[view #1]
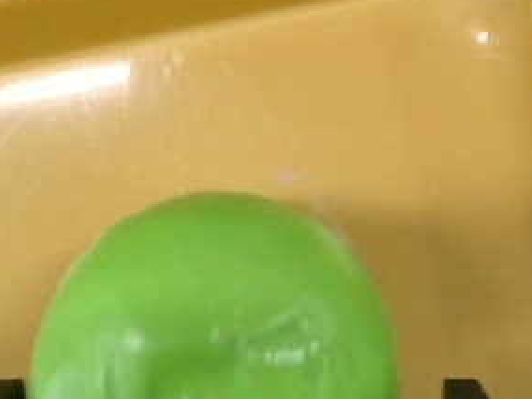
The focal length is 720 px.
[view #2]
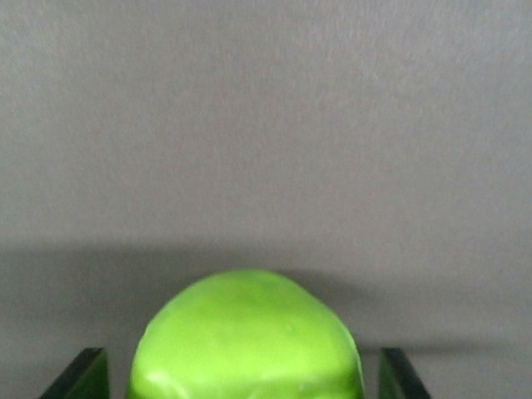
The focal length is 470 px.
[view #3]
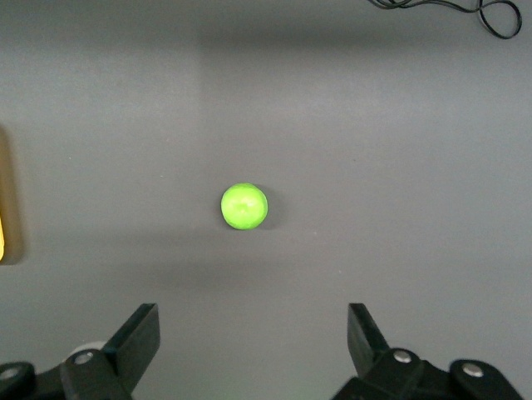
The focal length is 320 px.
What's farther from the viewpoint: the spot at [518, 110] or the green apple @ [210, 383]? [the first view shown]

The more distant is the spot at [518, 110].

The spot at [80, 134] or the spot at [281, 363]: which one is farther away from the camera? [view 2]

That would be the spot at [80, 134].

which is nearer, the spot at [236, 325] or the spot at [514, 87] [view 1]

Going with the spot at [236, 325].

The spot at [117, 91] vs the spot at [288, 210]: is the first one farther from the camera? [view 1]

yes

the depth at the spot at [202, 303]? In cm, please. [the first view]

That's 12.4 cm.

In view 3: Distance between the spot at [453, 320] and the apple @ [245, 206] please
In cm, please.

I get 46.1 cm.

